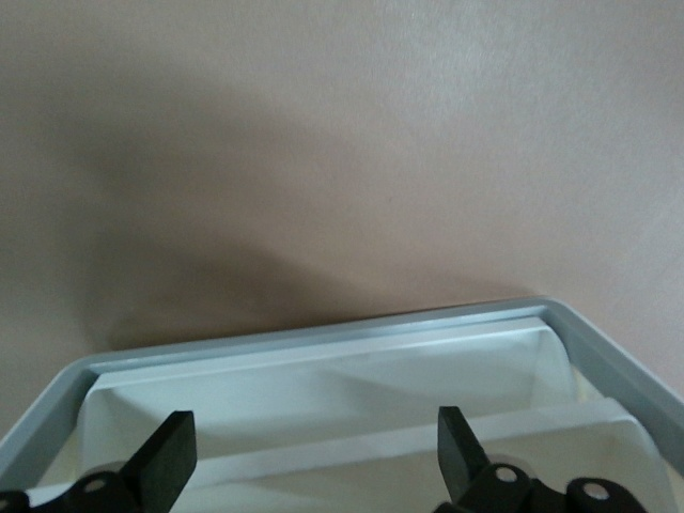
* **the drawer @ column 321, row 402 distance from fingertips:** 0.061 m
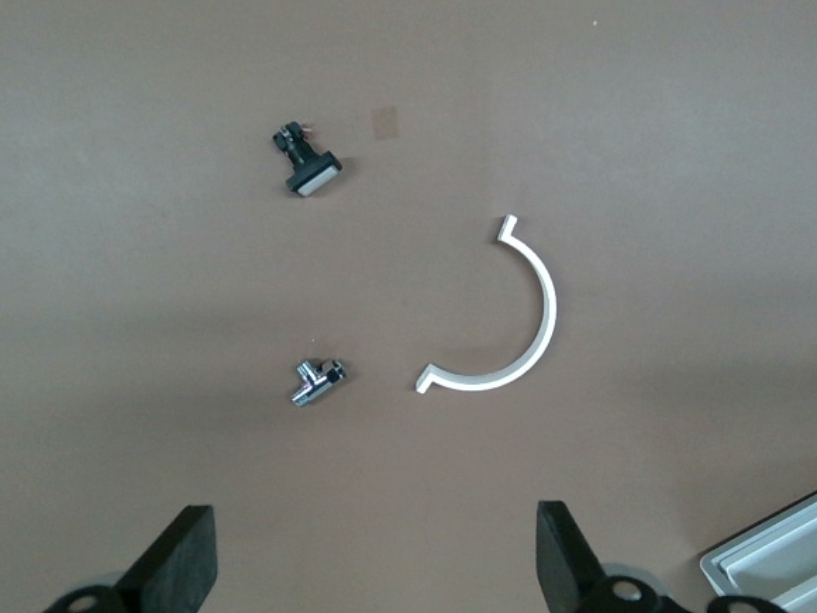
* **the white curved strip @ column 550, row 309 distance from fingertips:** 0.399 m
